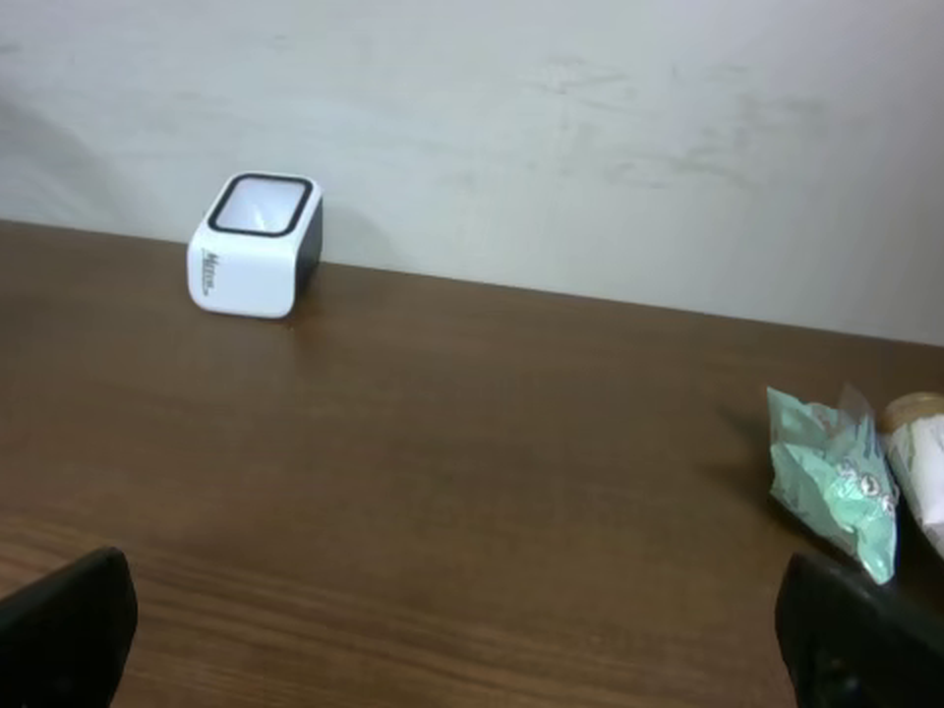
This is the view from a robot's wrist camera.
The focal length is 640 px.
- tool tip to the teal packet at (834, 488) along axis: 0.203 metres
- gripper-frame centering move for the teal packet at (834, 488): 0.203 metres to the right, then 0.133 metres down
